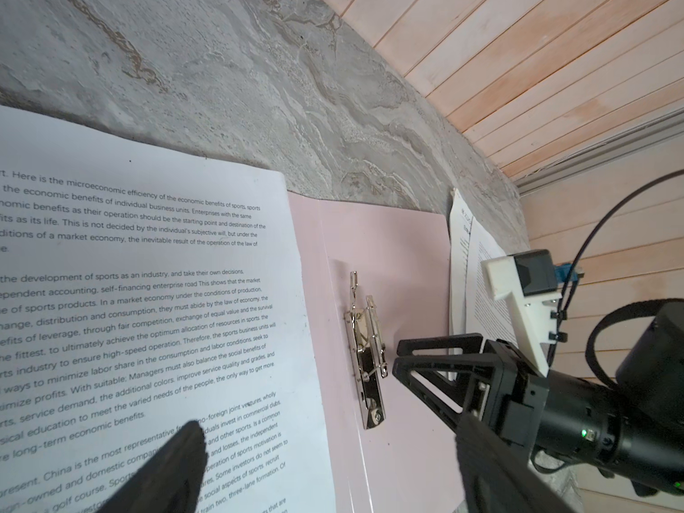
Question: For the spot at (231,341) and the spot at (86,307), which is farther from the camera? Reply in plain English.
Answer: It would be the spot at (231,341).

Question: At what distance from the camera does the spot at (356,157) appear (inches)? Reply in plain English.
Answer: Depth: 14.0in.

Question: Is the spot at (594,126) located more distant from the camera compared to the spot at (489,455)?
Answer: Yes.

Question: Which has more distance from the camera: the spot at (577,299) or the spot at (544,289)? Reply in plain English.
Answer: It would be the spot at (577,299).

